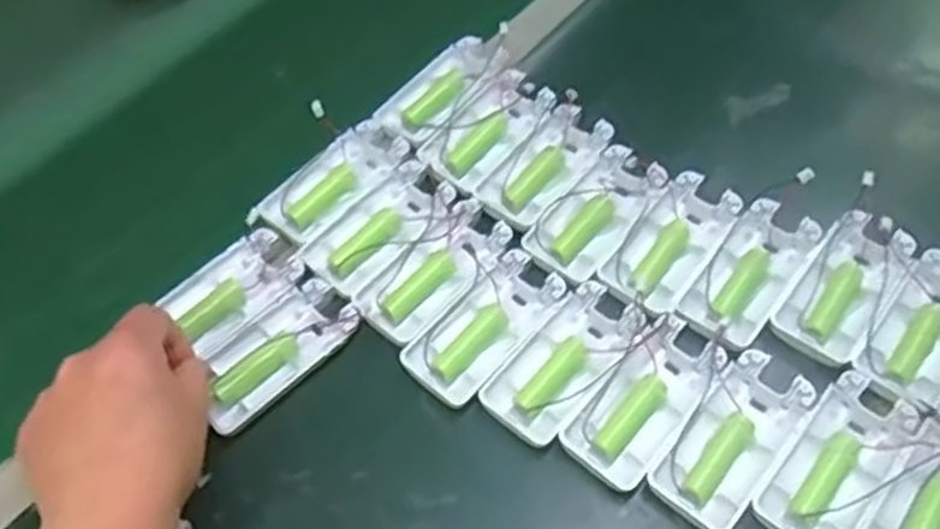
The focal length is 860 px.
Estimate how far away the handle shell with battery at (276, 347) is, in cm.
46.7
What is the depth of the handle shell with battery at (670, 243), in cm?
50.1
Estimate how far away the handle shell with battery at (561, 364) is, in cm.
46.1
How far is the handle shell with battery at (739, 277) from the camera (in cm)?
48.4
